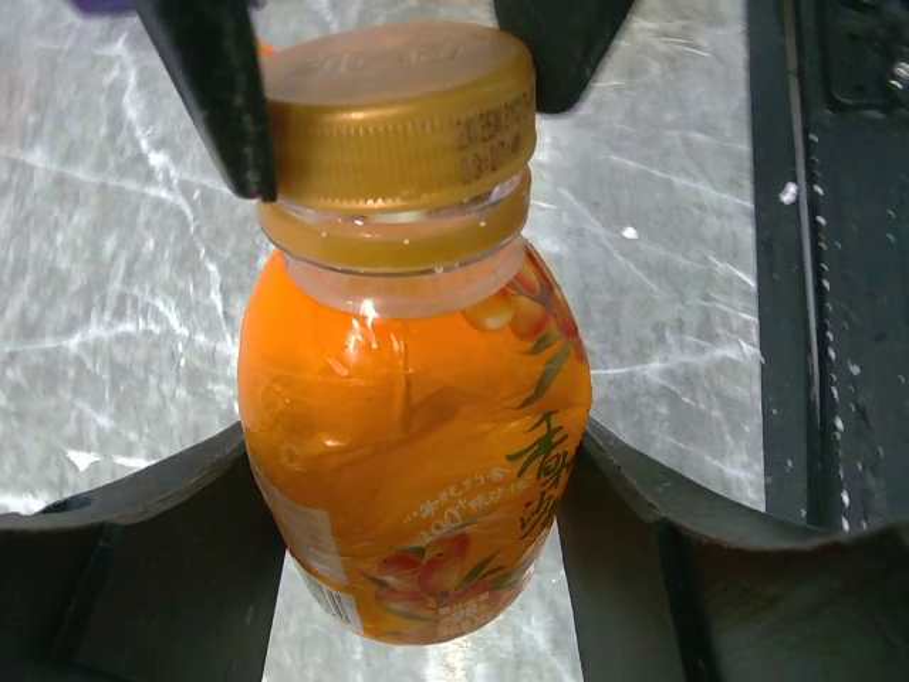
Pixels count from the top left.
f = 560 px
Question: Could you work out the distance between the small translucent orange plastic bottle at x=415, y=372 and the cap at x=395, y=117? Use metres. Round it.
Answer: 0.04 metres

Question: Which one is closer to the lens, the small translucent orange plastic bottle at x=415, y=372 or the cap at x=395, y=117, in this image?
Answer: the cap

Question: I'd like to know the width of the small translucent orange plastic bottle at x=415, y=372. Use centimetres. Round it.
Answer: 6 centimetres

